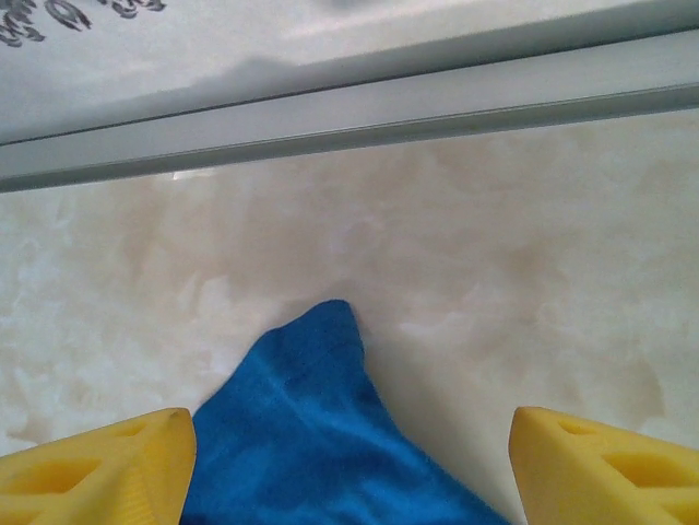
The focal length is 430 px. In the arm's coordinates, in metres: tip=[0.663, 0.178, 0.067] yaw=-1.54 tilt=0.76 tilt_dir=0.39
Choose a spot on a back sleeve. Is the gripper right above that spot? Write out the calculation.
Back sleeve: pixel (317, 438)
Spot straight below the gripper: (393, 415)
Gap right in the picture ≈ -0.025 m
Gap up in the picture ≈ -0.007 m
Picture right, in the arm's axes = (cos(yaw), sin(yaw)) = (cos(-1.54), sin(-1.54)) = (0.031, -1.000)
Picture up, in the arm's axes = (-sin(yaw), cos(yaw)) = (1.000, 0.031)
Move = gap right * picture right + gap up * picture up = -0.025 * (0.031, -1.000) + (-0.007) * (1.000, 0.031) = (-0.008, 0.025) m
Target = tip + move = (0.663, 0.178) + (-0.008, 0.025) = (0.655, 0.203) m
Distance to move = sqrt((-0.008)^2 + 0.025^2) = 0.026 m
Lined up (within 0.02 m)? 0.026 >= 0.02, so no
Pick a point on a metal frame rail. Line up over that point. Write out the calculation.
Metal frame rail: pixel (350, 104)
Spot straight below the gripper: (393, 415)
Gap right in the picture ≈ -0.016 m
Gap up in the picture ≈ 0.116 m
Picture right, in the arm's axes = (cos(yaw), sin(yaw)) = (cos(-1.54), sin(-1.54)) = (0.031, -1.000)
Picture up, in the arm's axes = (-sin(yaw), cos(yaw)) = (1.000, 0.031)
Move = gap right * picture right + gap up * picture up = -0.016 * (0.031, -1.000) + 0.116 * (1.000, 0.031) = (0.116, 0.020) m
Target = tip + move = (0.663, 0.178) + (0.116, 0.020) = (0.779, 0.198) m
Distance to move = sqrt(0.116^2 + 0.020^2) = 0.118 m
Lined up to begin with (within 0.02 m)? 0.118 >= 0.02, so no
